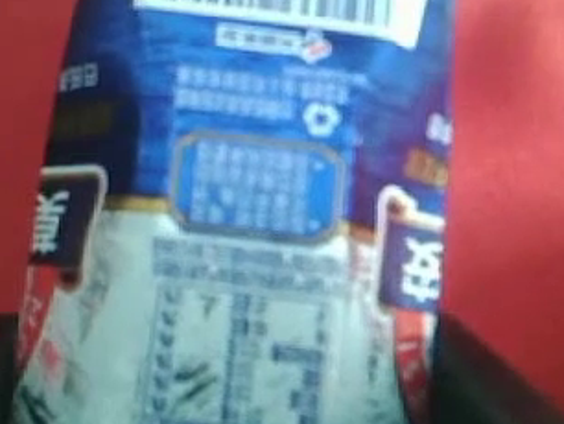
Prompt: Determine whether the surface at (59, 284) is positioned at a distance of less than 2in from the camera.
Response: no

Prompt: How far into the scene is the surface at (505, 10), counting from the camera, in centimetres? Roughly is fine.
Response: Depth: 15cm.

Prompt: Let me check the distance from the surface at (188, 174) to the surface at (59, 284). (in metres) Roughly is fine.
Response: Around 0.02m, point to point.

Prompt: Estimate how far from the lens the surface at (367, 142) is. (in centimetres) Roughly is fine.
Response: Looks like 10cm.

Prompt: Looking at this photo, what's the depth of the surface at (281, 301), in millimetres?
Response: Roughly 93mm from the viewpoint.

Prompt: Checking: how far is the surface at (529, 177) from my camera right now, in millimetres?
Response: Approximately 152mm.

